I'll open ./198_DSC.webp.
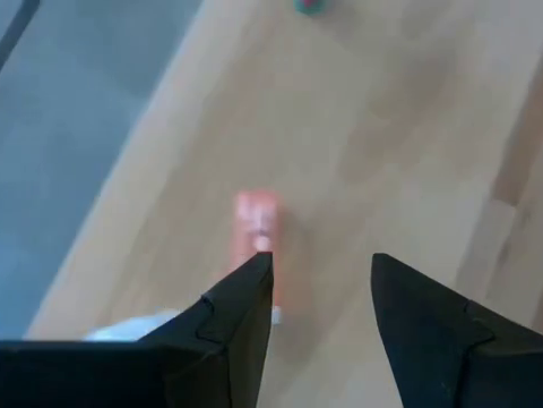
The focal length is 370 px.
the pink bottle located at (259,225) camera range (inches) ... 8
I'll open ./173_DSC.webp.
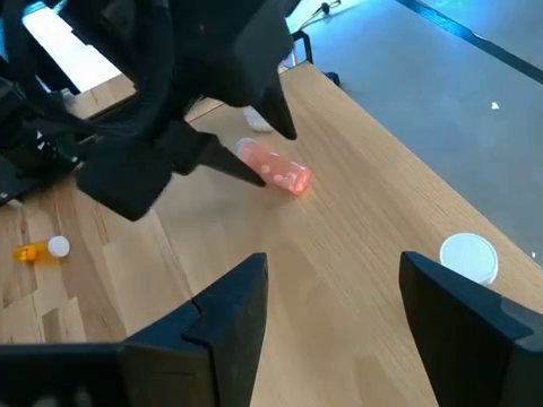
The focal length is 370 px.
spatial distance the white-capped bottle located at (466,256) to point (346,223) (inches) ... 4
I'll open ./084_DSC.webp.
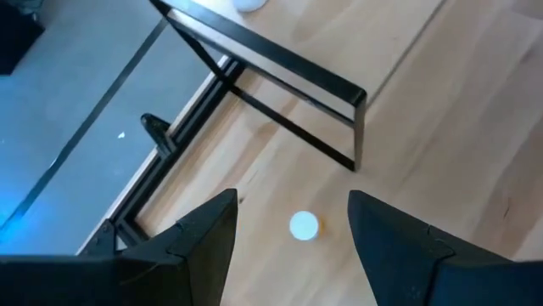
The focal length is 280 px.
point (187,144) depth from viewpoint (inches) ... 15
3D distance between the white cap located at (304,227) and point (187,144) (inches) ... 8
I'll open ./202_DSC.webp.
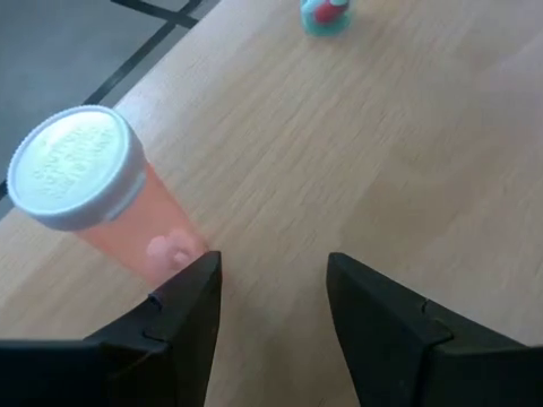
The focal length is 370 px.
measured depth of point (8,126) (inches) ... 63
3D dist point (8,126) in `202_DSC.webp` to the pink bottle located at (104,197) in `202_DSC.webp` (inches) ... 78
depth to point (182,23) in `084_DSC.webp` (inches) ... 9
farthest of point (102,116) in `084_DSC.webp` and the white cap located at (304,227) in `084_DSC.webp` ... point (102,116) in `084_DSC.webp`
